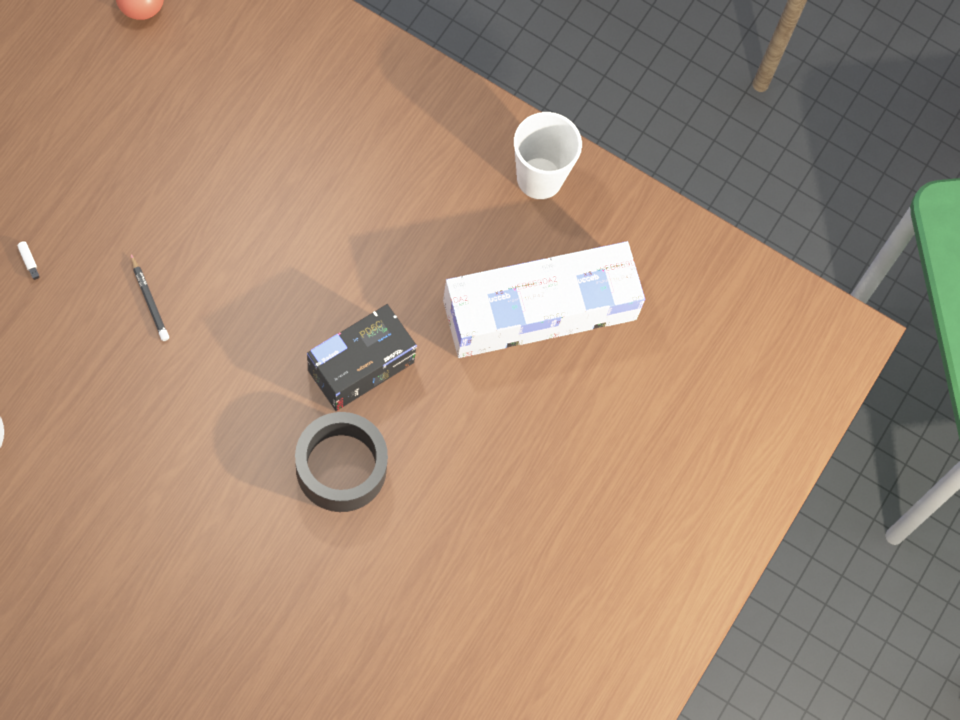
- i need the depth for the plug at (x=28, y=260)
I need it in metres. Just the number.
= 2.3
- distance the plug at (x=28, y=260) and the box at (x=542, y=299)
I need it in metres. Just the number.
= 0.6
- How much is the distance from the spot at (x=841, y=194) to the spot at (x=581, y=168), in metres? Just the number.
= 1.1
